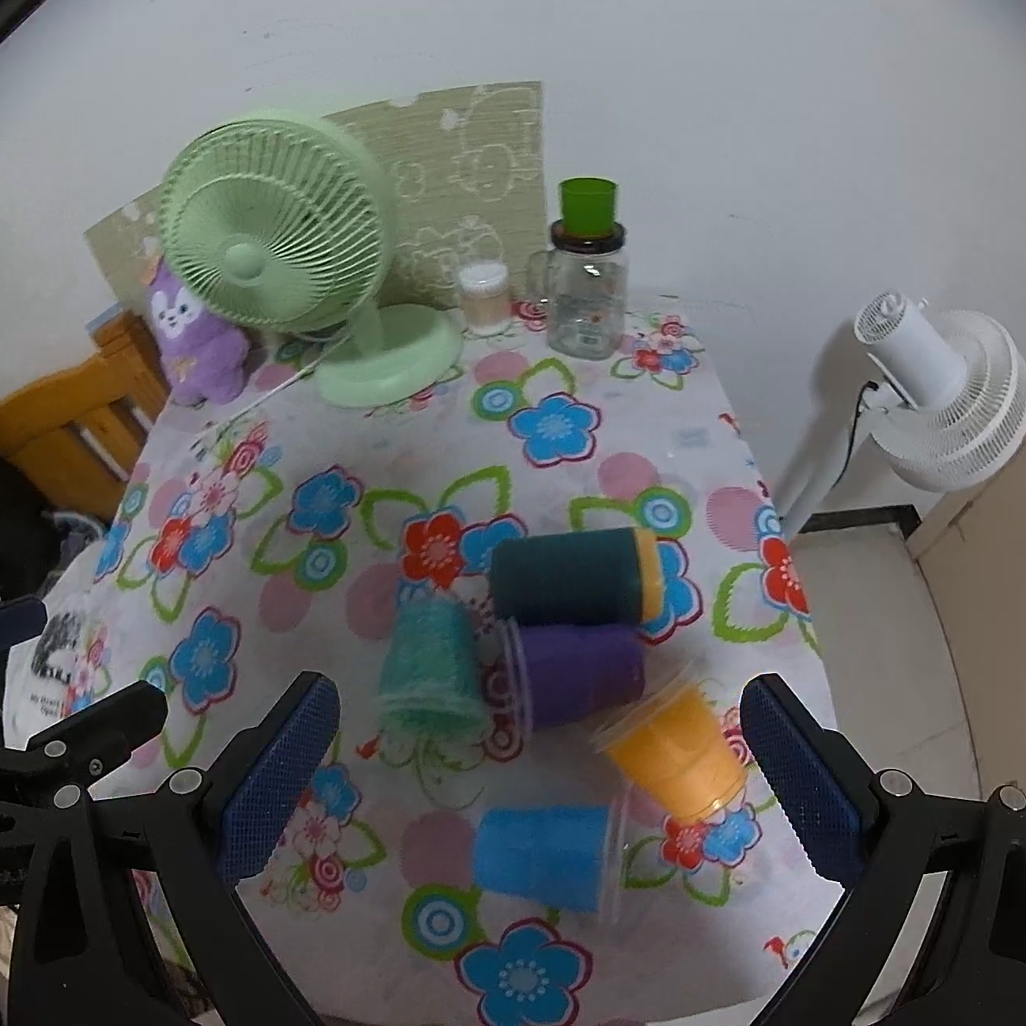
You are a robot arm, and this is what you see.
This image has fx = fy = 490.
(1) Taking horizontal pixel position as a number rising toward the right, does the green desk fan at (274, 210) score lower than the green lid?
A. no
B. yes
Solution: B
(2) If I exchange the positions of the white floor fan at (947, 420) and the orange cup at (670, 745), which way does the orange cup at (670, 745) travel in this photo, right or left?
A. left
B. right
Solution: B
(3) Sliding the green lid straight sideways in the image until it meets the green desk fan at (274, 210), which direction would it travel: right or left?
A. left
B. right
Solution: A
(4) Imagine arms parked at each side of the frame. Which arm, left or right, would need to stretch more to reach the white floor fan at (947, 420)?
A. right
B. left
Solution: B
